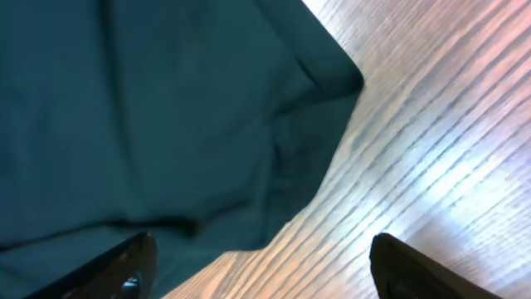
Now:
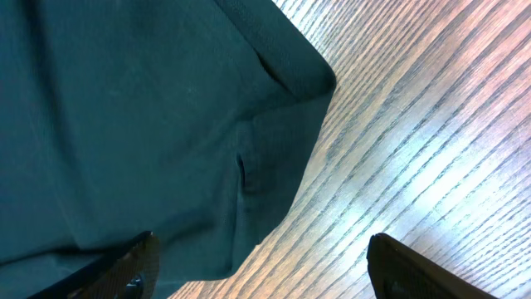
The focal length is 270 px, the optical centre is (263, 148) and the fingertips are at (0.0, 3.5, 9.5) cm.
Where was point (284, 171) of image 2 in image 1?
[314, 159]
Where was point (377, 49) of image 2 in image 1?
[400, 54]
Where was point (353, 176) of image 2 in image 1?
[375, 165]
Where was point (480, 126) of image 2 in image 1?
[490, 124]
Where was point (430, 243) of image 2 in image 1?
[441, 226]
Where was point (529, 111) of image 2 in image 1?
out of view
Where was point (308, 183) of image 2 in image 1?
[334, 170]
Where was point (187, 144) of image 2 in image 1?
[231, 133]
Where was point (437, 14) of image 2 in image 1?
[455, 25]
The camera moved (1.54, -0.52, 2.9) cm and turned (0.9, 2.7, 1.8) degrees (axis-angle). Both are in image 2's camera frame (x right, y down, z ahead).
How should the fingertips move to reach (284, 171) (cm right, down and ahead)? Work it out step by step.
Match in image 1: (314, 159)
Lens distortion: small
Without the rotation = (314, 159) rotated by (-0.9, -2.7, -1.8) degrees = (301, 162)
Parallax in x = 301 − 284 = 17 px
Pixels from centre = 301 − 263 = 38 px
Depth = (focal length × move right − pixels from centre × move ahead) ÷ parallax = (270 × 1.54 − 38 × 2.9) ÷ 17 = (415.8 − 110.2) ÷ 17 = 305.6 ÷ 17 = 18.0 cm
Right of the camera = (x − centre x) × depth ÷ focal length = (284 − 263) × 18.0 ÷ 270 = 1.4 cm
Down from the camera = (y − centre y) × depth ÷ focal length = (171 − 148) × 18.0 ÷ 270 = 1.5 cm
Offset = (right, down, depth) − fingertips = (1.4, 1.5, 18.0) − (0.0, 3.5, 9.5) = (1.4, -2.0, 8.5) cm
If I closed now, would that point be between the fingertips? no
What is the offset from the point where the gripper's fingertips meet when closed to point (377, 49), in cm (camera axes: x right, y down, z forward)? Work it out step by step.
Match in image 1: (400, 54)
Lens distortion: small
Without the rotation = (400, 54) rotated by (-0.9, -2.7, -1.8) degrees = (381, 57)
Parallax in y = 57 − 49 = 8 px, too small to triangulate
Estimated depth ≈ 15.0 cm
Right of the camera = (x − centre x) × depth ÷ focal length = (377 − 263) × 15.0 ÷ 270 = 6.3 cm
Down from the camera = (y − centre y) × depth ÷ focal length = (49 − 148) × 15.0 ÷ 270 = -5.5 cm
Offset = (right, down, depth) − fingertips = (6.3, -5.5, 15.0) − (0.0, 3.5, 9.5) = (6.3, -9.0, 5.5) cm
If I closed now, would that point be between the fingertips? no
